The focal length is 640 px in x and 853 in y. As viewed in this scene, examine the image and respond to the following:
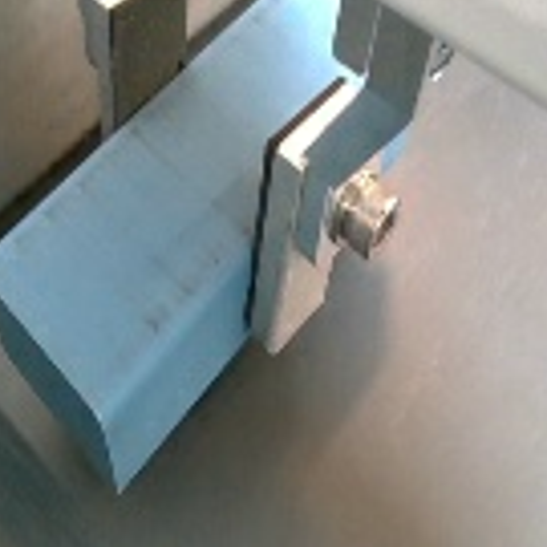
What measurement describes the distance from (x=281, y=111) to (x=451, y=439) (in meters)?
0.070

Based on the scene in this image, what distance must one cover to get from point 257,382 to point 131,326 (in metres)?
0.043

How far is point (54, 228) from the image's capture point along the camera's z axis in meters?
0.132

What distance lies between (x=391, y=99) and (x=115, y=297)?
58 mm

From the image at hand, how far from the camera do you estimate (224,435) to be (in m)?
0.148

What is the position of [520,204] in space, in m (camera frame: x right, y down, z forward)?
(0.068, -0.014, 0.193)

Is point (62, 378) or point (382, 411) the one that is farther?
point (382, 411)

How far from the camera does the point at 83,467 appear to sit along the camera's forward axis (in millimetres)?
141

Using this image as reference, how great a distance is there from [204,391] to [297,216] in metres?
0.049

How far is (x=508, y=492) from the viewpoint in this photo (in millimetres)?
146

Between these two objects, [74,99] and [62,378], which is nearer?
[62,378]

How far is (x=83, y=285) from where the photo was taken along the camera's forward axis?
4.97 inches

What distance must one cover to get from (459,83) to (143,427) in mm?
143

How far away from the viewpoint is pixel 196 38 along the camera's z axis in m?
0.215

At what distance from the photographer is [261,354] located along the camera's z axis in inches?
6.33

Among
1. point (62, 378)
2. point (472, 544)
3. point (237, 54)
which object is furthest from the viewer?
point (237, 54)

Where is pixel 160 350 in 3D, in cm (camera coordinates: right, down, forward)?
(-2.2, 1.1, 12.3)

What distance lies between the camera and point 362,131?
11.8 centimetres

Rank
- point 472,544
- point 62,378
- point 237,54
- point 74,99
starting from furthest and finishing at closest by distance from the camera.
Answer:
point 74,99 > point 237,54 > point 472,544 > point 62,378

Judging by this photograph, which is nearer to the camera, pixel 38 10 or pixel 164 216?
pixel 164 216

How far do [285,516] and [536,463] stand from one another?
57 mm

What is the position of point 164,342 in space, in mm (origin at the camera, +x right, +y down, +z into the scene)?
(-22, 10, 123)

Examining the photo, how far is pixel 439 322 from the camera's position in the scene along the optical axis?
0.169m
